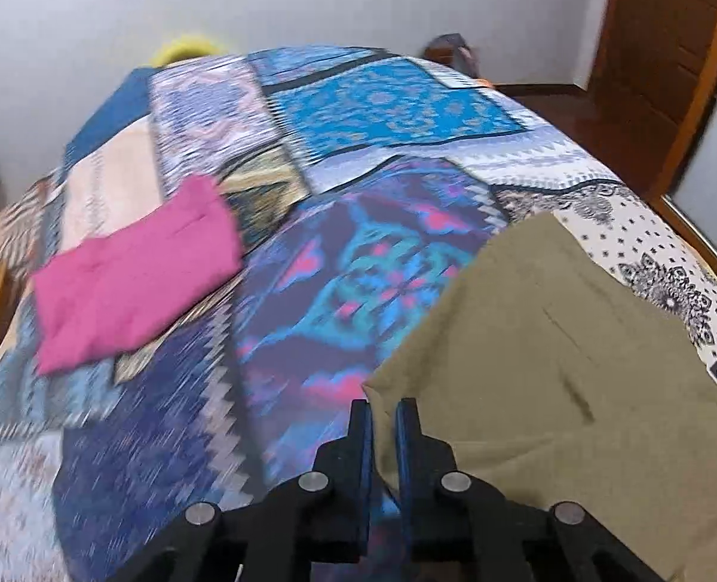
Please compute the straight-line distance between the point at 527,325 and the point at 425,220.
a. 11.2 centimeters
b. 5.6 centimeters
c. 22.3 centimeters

a. 11.2 centimeters

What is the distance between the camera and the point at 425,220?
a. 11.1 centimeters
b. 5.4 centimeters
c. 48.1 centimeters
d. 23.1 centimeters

d. 23.1 centimeters

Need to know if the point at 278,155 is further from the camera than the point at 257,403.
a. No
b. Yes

b. Yes

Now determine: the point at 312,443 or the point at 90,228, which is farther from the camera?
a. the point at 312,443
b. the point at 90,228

b. the point at 90,228

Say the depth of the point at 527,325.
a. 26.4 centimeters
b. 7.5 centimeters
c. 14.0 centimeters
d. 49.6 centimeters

c. 14.0 centimeters

